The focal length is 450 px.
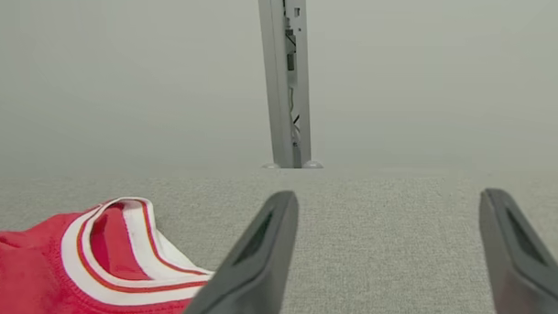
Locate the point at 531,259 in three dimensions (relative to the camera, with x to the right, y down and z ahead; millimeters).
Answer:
(46, 19, 75)

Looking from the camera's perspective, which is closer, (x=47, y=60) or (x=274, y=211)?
(x=274, y=211)

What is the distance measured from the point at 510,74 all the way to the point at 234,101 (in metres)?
0.47

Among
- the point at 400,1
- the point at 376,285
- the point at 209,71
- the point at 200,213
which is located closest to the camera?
the point at 376,285

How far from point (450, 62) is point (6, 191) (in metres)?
0.61

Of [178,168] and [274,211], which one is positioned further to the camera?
[178,168]

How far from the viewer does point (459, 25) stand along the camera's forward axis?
0.69 m

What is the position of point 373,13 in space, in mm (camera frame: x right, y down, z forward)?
(148, -231, 710)

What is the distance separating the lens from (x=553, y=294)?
6.7 cm

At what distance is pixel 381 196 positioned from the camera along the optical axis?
0.43 m

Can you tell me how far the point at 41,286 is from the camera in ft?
0.95

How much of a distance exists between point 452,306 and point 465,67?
1.760 feet

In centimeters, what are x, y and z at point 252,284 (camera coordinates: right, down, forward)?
(-0.5, 2.3, 8.2)

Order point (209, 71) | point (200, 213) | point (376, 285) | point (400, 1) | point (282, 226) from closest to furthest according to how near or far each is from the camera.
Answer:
point (282, 226)
point (376, 285)
point (200, 213)
point (400, 1)
point (209, 71)

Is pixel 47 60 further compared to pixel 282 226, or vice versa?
pixel 47 60

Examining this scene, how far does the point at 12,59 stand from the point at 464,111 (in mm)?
740

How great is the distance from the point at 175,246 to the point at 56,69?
56.3cm

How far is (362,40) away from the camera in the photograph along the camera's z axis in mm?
729

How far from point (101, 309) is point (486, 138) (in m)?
0.67

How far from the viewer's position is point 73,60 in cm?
80.1

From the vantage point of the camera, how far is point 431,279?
1.008ft

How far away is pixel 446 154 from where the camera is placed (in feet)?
2.55

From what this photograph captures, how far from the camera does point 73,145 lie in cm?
85.7
